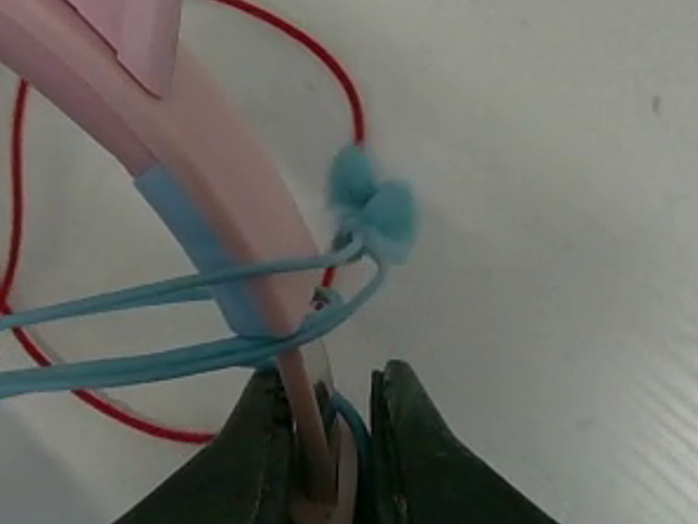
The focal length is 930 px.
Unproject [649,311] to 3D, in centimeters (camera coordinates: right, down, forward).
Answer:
(8.2, 1.3, 25.1)

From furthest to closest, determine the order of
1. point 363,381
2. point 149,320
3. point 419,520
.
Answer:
point 149,320 > point 363,381 > point 419,520

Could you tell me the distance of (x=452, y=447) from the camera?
10.4 centimetres

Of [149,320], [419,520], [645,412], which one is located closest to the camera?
[419,520]

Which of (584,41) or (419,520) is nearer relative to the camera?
(419,520)

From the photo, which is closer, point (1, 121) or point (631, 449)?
point (631, 449)

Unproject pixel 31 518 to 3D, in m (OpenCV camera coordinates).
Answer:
(-0.101, 0.081, 0.294)

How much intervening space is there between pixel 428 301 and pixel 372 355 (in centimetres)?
2.3

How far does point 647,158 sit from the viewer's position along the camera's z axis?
10.03 inches

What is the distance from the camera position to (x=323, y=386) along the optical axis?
114 millimetres

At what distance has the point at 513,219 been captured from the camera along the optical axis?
0.263 metres

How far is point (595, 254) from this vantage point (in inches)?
10.09

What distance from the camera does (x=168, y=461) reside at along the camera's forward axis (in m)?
0.284

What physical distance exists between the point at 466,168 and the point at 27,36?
0.619 feet

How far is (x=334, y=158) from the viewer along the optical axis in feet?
0.911

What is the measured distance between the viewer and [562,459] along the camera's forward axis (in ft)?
0.833

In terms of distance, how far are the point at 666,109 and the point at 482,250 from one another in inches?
2.51

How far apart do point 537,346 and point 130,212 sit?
0.133m

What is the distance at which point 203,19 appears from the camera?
0.293m

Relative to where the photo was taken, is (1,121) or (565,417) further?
(1,121)

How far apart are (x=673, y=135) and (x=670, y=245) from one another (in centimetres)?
3.1

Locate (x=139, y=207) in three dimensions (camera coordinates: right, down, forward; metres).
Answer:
(-0.066, -0.017, 0.293)

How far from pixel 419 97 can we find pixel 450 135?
15mm
